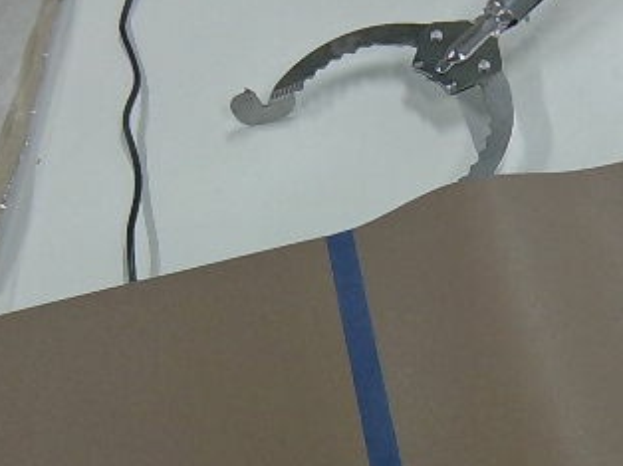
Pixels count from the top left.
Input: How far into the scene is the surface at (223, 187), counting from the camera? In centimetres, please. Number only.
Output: 51.0
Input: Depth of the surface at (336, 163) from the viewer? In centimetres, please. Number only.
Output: 50.2
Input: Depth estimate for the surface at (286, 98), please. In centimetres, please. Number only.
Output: 52.3
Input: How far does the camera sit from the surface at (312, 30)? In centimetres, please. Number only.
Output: 56.8
